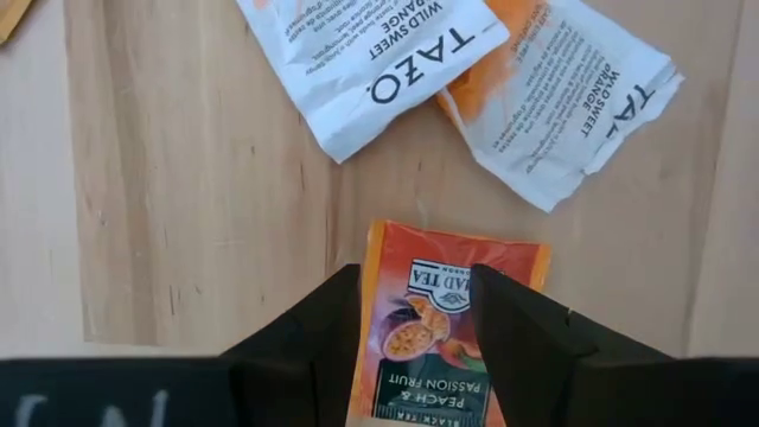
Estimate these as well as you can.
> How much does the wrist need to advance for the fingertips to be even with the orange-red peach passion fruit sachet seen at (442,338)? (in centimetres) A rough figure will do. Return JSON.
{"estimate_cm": 2}
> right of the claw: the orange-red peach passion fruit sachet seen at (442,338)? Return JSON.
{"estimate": true}
